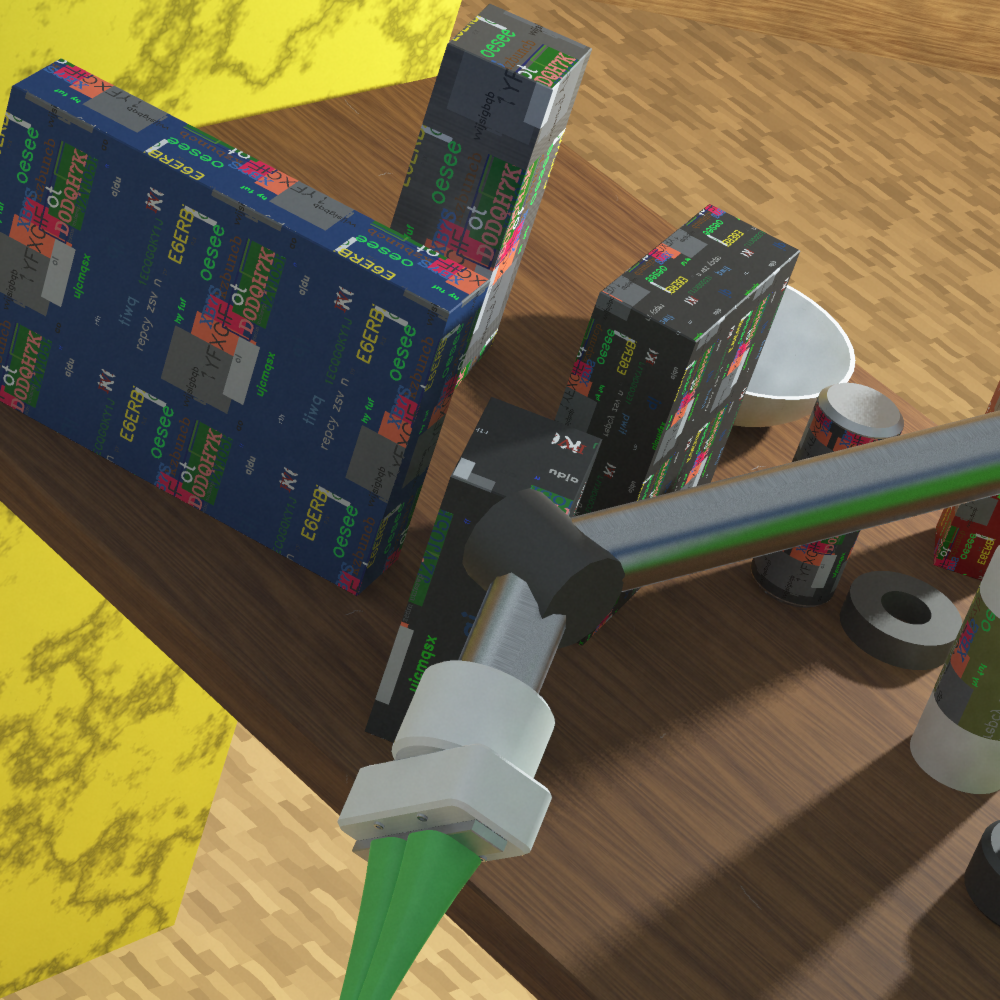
1. Which one's further back, the box at (222,325) or pixel (477,768)?
Of the box at (222,325) and pixel (477,768), the camera is farther from the box at (222,325).
2. What depth would a depth sensor at the camera report for pixel (265,321)?
Seen from the camera, pixel (265,321) lies at a depth of 1.95 m.
3. how far is it pixel (665,443) to the box at (222,325)
In the real scene, pixel (665,443) and the box at (222,325) are separated by 0.25 m, point to point.
4. Need depth of pixel (451,634) from the camera.
From where the picture was taken, pixel (451,634) is about 1.86 m away.
5. How far back from the lens is pixel (17,273)?
The distance between the lens and pixel (17,273) is 2.01 m.
6. Find the depth of pixel (669,330).
Relative to the camera, pixel (669,330) sits at a depth of 1.91 m.
7. Depth estimate for pixel (665,443), please.
Along the camera's viewing axis, pixel (665,443) is 1.96 m out.
8. What is the distance between the camera and pixel (125,391)?
In camera coordinates, pixel (125,391) has a depth of 2.01 m.
